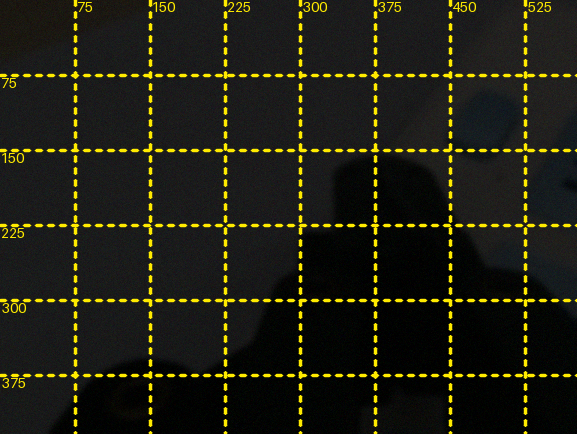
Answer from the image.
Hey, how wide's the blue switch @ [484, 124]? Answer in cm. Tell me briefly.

Best guess: 1.2 cm.

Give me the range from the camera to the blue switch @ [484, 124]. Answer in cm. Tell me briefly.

About 12.3 cm from the camera.

